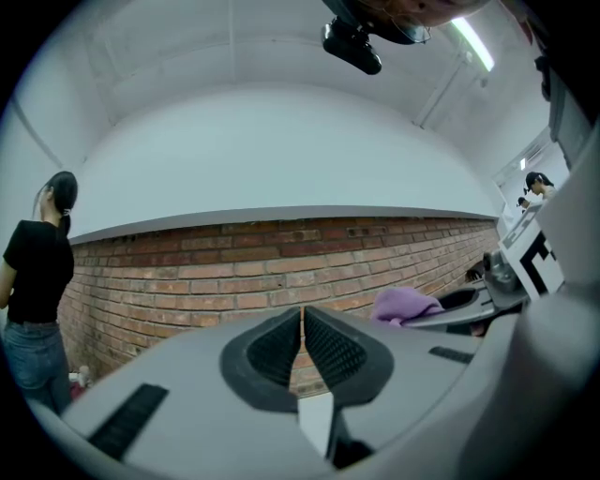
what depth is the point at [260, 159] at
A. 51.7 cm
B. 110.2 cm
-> A
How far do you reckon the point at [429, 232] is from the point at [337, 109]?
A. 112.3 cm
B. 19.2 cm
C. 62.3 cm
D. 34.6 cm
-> A
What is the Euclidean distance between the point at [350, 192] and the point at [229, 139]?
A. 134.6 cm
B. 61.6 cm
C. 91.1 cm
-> B
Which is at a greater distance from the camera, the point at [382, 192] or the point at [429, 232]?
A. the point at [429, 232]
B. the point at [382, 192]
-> A
